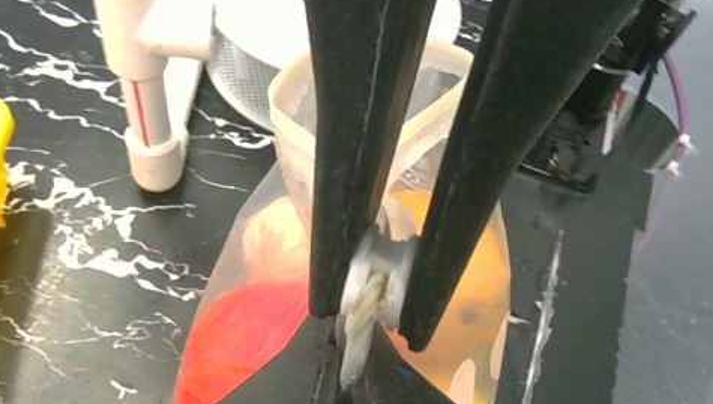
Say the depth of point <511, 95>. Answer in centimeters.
It's 7.7 cm away.
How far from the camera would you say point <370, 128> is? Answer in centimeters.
Around 8.5 cm.
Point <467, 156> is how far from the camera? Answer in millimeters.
It's roughly 83 mm from the lens.
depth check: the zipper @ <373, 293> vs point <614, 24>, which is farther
My answer is the zipper @ <373, 293>.
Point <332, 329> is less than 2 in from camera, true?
no
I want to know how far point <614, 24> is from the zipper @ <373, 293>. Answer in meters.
Estimated: 0.051 m.
